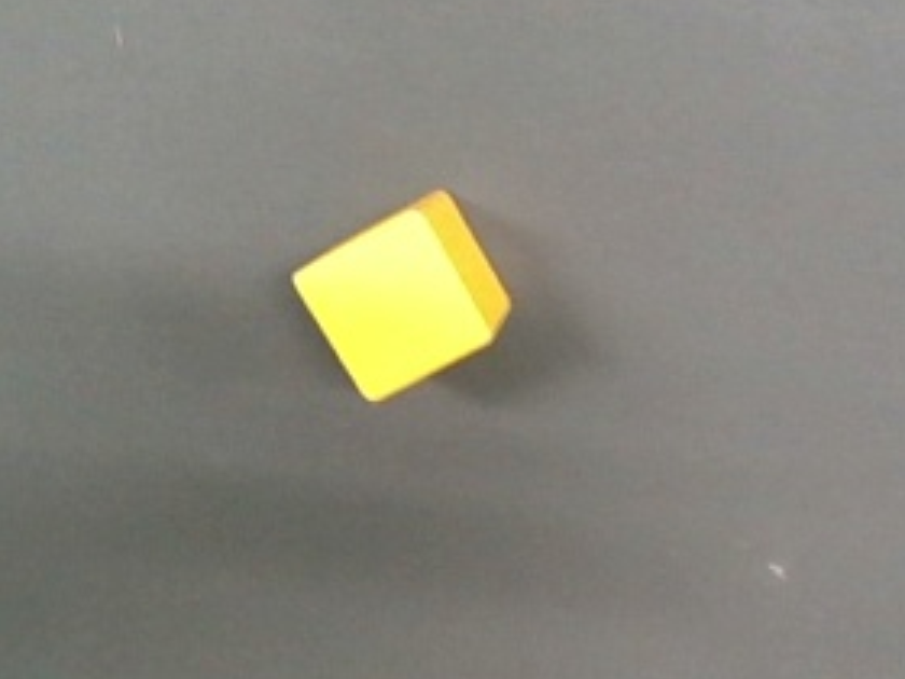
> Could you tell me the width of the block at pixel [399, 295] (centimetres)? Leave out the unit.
6.4
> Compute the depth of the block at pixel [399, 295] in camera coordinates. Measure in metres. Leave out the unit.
0.410
